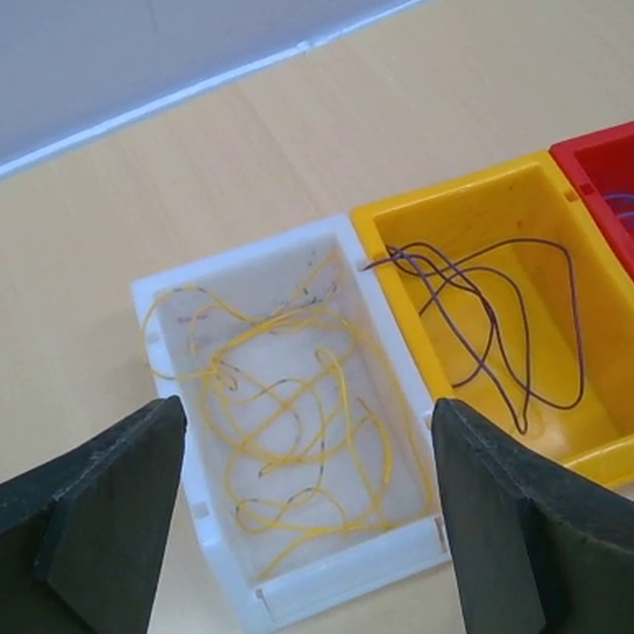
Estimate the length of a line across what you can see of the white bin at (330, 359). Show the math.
Physical size ~ 18.2 cm
Opposite edges: (242, 248), (356, 595)
Size in the image = sqrt((356 - 242)**2 + (595 - 248)**2) = 365 px
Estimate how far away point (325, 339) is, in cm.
39.3
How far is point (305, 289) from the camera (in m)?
0.38
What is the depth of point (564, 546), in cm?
6.8
